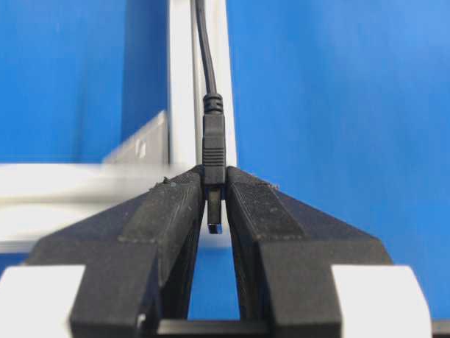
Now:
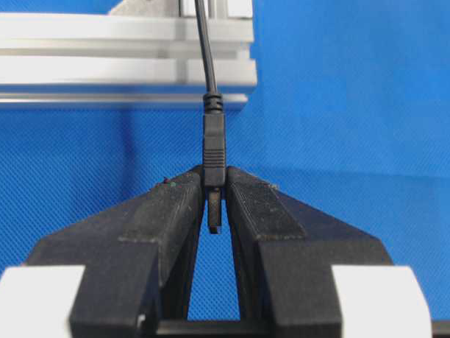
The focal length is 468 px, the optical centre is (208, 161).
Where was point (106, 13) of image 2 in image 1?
[100, 161]
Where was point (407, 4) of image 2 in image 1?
[387, 145]
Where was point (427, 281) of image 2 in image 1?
out of view
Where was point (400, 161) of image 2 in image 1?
hidden
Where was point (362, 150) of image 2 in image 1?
hidden
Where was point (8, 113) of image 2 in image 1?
[1, 261]
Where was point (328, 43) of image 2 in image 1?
[313, 184]
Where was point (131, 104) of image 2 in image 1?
hidden
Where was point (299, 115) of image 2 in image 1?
hidden
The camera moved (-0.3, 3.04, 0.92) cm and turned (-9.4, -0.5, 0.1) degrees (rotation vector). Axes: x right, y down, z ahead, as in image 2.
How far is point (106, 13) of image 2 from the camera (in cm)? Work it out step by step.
In image 1: (100, 161)
Lens distortion: small
Without the rotation = (100, 161) rotated by (9.4, 0.5, -0.1) degrees = (103, 84)
Parallax in y = 84 - 13 = 71 px
Pixels from centre = 84 - 161 = -77 px
Depth = (focal length · move down - pixels from centre · move ahead) / parallax = (468 · 3.04 - (-77) · 0.92) / 71 = (1422.72 - (-70.84)) / 71 = 1493.56 / 71 = 21.0 cm
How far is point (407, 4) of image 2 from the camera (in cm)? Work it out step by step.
In image 1: (387, 145)
Lens distortion: small
Without the rotation = (387, 145) rotated by (9.4, 0.5, -0.1) degrees = (395, 66)
Parallax in y = 66 - 4 = 62 px
Pixels from centre = 66 - 161 = -95 px
Depth = (focal length · move down - pixels from centre · move ahead) / parallax = (468 · 3.04 - (-95) · 0.92) / 62 = (1422.72 - (-87.4)) / 62 = 1510.12 / 62 = 24.4 cm
